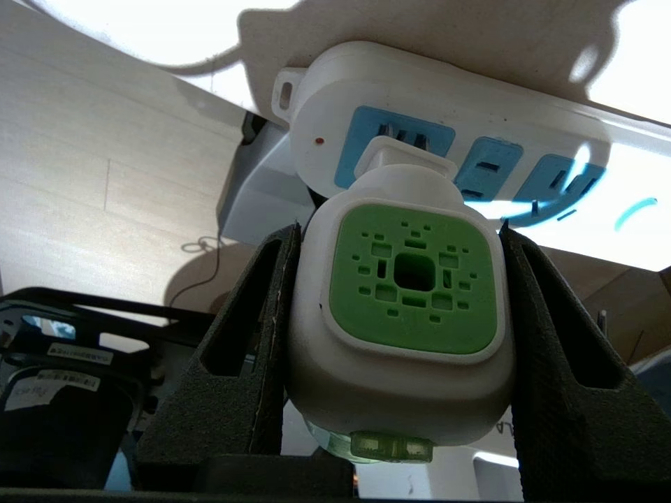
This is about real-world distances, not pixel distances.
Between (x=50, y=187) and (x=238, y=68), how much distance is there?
1.312 m

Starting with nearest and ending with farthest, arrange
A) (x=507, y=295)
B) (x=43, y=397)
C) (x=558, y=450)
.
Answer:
(x=558, y=450) < (x=507, y=295) < (x=43, y=397)

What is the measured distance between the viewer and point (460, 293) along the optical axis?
0.290 feet

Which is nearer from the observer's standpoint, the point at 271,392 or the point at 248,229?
the point at 271,392

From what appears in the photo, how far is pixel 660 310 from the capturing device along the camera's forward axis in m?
1.106

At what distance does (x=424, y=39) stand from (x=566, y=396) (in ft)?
0.491

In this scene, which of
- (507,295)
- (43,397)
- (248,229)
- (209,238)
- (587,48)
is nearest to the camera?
(507,295)

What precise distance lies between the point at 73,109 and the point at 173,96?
0.847 feet

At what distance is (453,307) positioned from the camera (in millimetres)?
87

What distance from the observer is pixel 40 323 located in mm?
346

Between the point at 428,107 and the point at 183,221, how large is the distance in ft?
4.113

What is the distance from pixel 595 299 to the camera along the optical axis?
1.284 m

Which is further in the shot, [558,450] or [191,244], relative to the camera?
[191,244]

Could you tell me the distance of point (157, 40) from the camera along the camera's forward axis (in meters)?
0.201

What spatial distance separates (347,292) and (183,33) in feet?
0.533

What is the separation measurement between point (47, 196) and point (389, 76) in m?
1.413

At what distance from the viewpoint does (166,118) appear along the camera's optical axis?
3.526 ft

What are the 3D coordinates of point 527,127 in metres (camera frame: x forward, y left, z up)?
(0.164, -0.071, 0.046)

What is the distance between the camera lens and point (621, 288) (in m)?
1.228

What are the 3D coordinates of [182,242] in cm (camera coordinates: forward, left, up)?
(139.1, 46.2, 2.6)

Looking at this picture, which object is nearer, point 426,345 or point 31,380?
point 426,345

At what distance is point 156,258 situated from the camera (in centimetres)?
146.1

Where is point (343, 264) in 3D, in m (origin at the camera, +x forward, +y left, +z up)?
(0.089, -0.002, -0.003)
